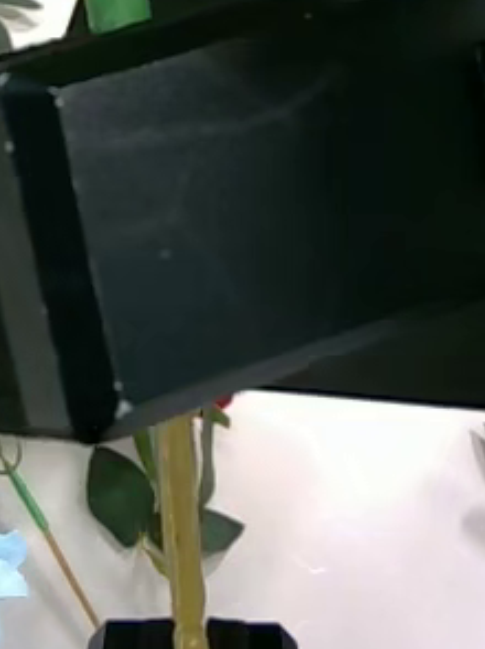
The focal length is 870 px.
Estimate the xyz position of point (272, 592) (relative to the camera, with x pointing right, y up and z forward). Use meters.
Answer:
(0.015, -0.138, 0.471)

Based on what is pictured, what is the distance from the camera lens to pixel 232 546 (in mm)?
473

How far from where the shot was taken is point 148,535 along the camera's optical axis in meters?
0.439

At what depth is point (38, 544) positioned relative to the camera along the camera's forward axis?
0.415 m

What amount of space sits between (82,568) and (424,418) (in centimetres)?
28.9

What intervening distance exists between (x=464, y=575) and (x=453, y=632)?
0.041m

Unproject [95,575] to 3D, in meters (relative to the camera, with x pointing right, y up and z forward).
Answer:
(-0.069, -0.117, 0.422)

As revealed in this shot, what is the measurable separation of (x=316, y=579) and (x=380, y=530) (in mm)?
64

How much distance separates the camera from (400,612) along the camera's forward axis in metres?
0.511

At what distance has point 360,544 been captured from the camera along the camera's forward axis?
523mm

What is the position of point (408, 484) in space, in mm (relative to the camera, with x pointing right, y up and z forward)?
(105, -100, 573)

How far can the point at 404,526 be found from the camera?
552 millimetres

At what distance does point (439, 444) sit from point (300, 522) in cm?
14.9

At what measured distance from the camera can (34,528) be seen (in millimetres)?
417

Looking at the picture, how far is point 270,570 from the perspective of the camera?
1.567ft

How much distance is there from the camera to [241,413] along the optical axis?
52.9 centimetres
